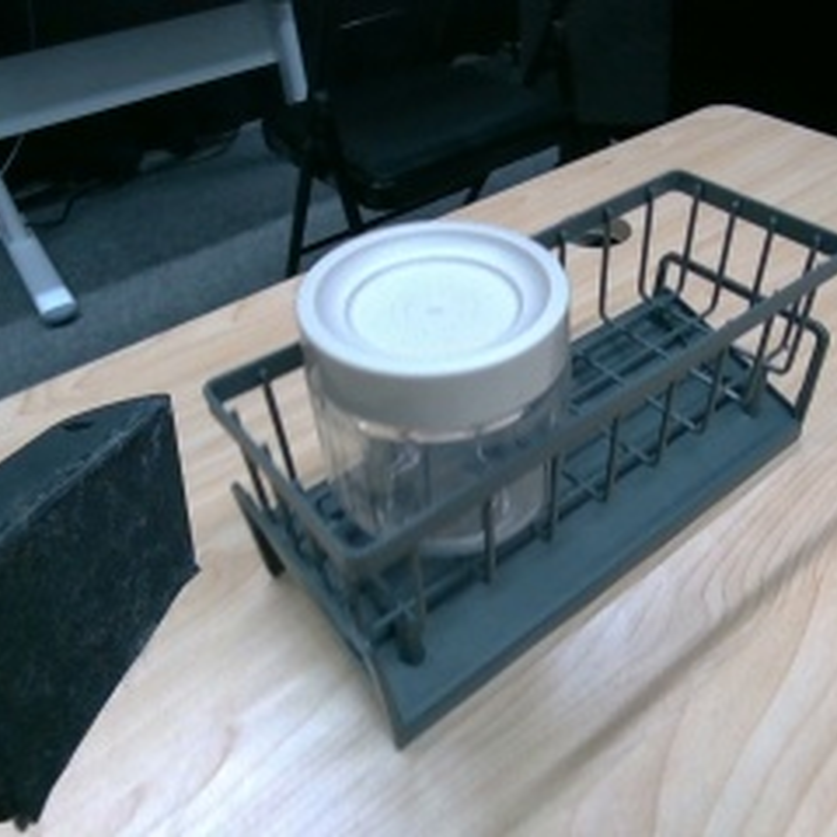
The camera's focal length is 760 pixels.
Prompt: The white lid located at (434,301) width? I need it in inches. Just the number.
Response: 2.8

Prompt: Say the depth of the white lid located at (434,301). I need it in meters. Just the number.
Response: 0.223

